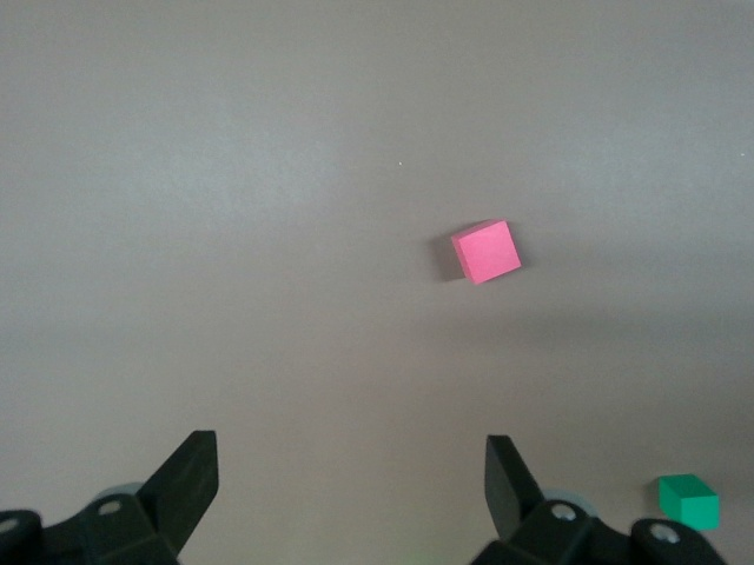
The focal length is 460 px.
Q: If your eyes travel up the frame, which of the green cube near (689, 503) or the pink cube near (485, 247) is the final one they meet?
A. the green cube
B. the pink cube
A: B
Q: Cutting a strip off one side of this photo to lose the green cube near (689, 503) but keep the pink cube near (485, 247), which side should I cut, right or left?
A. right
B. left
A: A
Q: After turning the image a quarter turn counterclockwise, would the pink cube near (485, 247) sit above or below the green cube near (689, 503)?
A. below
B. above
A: A
